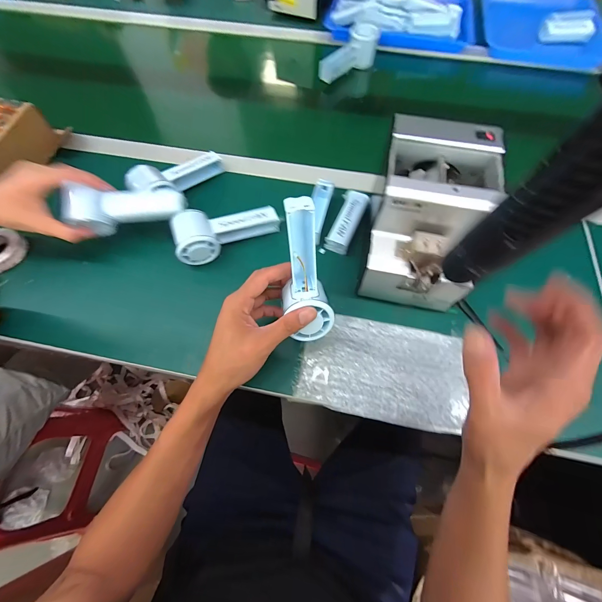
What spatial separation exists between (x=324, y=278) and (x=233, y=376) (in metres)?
0.226

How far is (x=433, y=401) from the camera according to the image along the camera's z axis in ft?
1.138

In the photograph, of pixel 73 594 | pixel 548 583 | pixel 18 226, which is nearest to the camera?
pixel 73 594

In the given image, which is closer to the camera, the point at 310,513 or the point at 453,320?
the point at 453,320

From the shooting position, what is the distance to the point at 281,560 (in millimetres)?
365

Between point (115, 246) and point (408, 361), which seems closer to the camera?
point (408, 361)

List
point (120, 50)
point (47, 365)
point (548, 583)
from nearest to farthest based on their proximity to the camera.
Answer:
point (548, 583)
point (47, 365)
point (120, 50)

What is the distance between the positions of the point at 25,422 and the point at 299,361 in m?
0.597

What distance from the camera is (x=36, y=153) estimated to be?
19.49 inches

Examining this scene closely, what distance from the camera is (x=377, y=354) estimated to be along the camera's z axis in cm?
37.3

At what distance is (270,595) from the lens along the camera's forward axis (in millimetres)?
341

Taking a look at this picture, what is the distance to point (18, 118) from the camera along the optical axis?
0.453m

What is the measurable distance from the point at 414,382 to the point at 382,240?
179mm

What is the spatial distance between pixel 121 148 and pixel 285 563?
2.571 feet

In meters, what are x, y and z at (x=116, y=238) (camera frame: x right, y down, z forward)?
(-0.334, -0.113, 0.524)

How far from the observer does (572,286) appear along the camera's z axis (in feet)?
0.672

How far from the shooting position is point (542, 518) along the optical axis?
64.9 centimetres

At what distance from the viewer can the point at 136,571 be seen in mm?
302

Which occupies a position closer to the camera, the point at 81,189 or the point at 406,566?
the point at 81,189

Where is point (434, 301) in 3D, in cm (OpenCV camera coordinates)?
(17.3, 0.1, 37.5)

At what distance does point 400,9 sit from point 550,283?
2.578 ft

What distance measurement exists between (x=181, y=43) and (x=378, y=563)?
2645mm

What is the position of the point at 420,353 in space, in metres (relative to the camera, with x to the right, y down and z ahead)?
(0.154, 0.068, 0.374)
